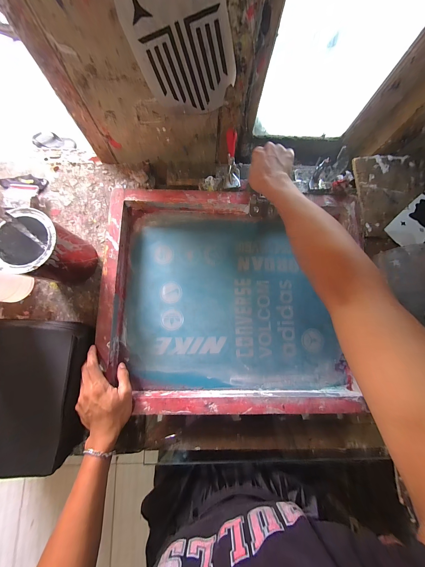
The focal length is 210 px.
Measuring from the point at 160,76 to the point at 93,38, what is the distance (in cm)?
10.8

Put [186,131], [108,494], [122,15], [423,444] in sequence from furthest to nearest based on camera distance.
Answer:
[108,494], [186,131], [122,15], [423,444]

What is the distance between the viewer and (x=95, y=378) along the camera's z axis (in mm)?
363

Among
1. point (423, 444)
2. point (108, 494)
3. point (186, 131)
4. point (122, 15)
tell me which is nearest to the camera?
point (423, 444)

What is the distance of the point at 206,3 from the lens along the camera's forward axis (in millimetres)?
295

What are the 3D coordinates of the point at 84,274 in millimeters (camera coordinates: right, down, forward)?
(-271, -19, 437)

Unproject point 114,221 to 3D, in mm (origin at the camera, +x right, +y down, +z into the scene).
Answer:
(-209, -133, 440)

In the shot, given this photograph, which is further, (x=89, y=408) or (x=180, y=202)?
(x=180, y=202)

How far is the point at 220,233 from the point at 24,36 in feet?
1.488

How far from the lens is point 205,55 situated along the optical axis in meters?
0.351

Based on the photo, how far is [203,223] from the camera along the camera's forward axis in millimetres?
492

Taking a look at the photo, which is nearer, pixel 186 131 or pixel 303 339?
pixel 303 339

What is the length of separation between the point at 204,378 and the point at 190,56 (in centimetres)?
59.2

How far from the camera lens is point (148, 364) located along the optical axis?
1.432ft

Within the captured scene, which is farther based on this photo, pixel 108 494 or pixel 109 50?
pixel 108 494

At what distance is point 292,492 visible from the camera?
40.6cm

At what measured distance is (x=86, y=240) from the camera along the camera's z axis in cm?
47.9

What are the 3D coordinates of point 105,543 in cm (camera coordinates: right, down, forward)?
(-44.0, 107.5, 85.0)

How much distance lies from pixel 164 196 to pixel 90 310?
0.300 m

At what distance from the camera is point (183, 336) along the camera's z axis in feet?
1.470

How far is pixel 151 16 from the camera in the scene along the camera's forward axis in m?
0.307

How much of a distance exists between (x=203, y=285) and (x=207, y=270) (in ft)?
0.125

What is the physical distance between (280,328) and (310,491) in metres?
0.308
